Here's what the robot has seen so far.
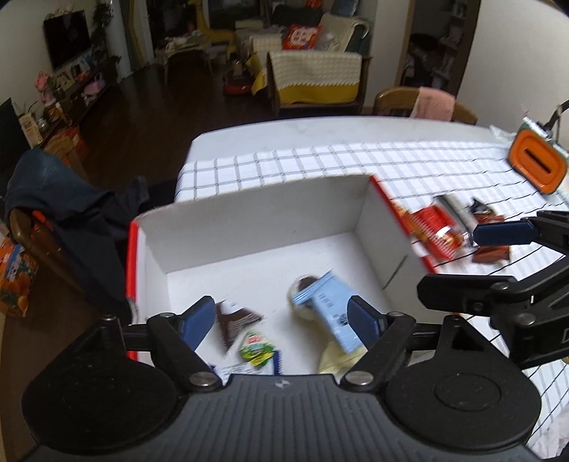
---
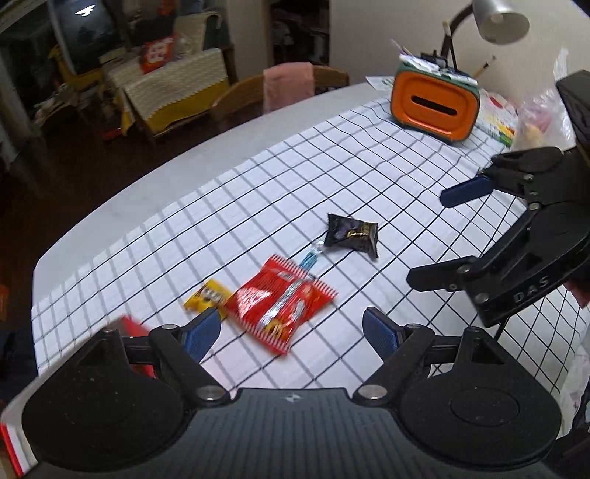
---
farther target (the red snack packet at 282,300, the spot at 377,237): spot at 377,237
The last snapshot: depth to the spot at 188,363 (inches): 2.8
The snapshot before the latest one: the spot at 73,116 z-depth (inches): 72.5
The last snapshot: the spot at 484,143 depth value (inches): 19.0
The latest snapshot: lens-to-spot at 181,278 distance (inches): 13.2
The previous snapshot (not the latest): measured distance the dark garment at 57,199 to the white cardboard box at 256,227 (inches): 22.1
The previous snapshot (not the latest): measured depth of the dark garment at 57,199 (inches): 19.0
